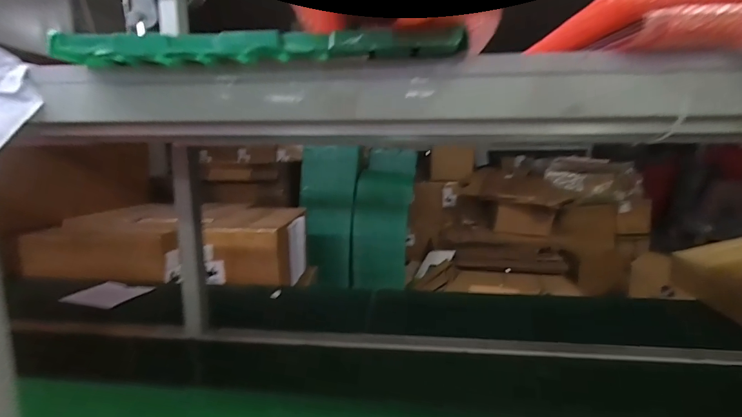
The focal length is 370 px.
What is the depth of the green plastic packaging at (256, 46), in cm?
35.2
